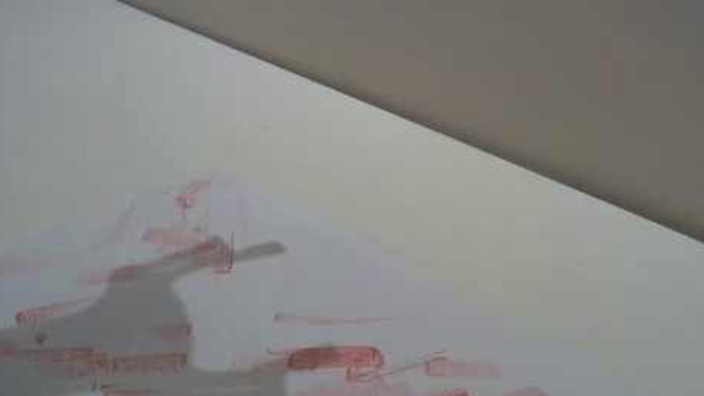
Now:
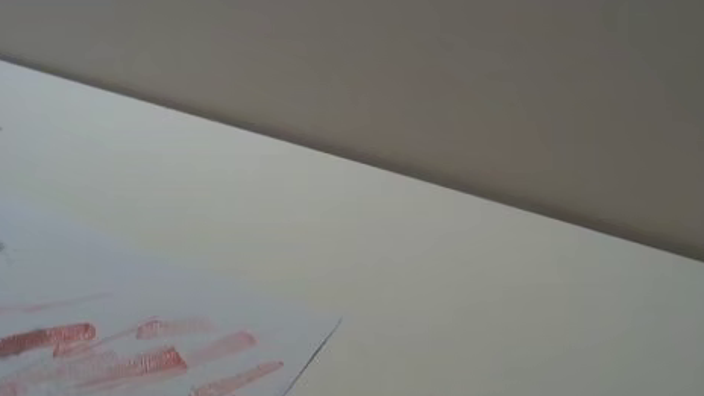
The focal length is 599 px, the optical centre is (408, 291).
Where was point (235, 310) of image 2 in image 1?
[523, 360]
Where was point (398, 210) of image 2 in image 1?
[679, 273]
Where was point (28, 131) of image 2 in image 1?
[294, 133]
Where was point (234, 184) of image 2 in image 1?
[499, 217]
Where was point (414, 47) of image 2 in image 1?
out of view
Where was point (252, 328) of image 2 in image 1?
[545, 385]
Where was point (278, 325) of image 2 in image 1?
[571, 387]
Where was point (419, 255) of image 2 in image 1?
out of view
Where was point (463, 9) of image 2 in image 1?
out of view
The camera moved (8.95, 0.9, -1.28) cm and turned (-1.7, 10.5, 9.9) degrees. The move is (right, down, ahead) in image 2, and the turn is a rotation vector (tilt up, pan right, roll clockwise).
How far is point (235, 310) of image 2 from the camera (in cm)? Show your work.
Match in image 1: (523, 360)
Lens distortion: small
With the camera's turn undone = (523, 360) rotated by (1.7, -10.5, -9.9) degrees = (421, 330)
Disparity in x = 421 - 235 = 186 px
Pixels from centre = 421 - 408 = 13 px
Depth = (focal length · move right - pixels from centre · move ahead) / disparity = (599 · 8.95 - 13 · (-1.28)) / 186 = (5361.05 - (-16.64)) / 186 = 5377.69 / 186 = 28.9 cm
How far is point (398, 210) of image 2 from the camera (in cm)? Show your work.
Match in image 1: (679, 273)
Lens distortion: small
With the camera's turn undone = (679, 273) rotated by (1.7, -10.5, -9.9) degrees = (549, 222)
Disparity in x = 549 - 398 = 151 px
Pixels from centre = 549 - 408 = 141 px
Depth = (focal length · move right - pixels from centre · move ahead) / disparity = (599 · 8.95 - 141 · (-1.28)) / 151 = (5361.05 - (-180.48)) / 151 = 5541.53 / 151 = 36.7 cm
